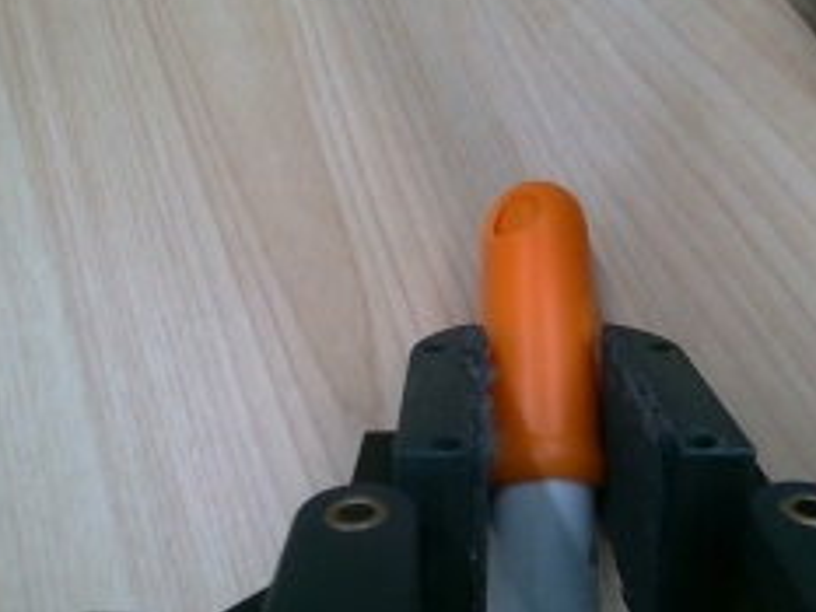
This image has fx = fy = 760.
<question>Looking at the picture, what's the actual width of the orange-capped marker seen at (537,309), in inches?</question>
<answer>0.5 inches</answer>
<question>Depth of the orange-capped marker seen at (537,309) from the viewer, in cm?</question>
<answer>9.3 centimetres</answer>
